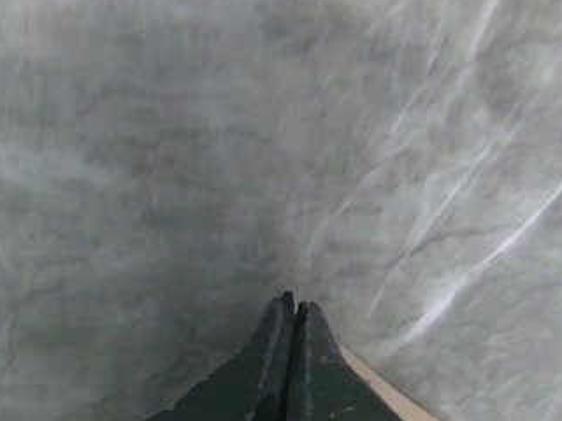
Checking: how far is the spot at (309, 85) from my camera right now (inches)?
6.6 inches
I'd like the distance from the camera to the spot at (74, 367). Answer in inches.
6.2 inches
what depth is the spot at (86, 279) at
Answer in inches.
6.2 inches
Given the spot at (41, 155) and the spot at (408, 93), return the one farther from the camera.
the spot at (408, 93)
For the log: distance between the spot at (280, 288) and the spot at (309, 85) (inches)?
2.0 inches
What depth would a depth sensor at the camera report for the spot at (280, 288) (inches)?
6.8 inches
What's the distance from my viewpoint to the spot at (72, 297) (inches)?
6.1 inches
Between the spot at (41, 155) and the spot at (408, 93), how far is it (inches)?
3.5 inches
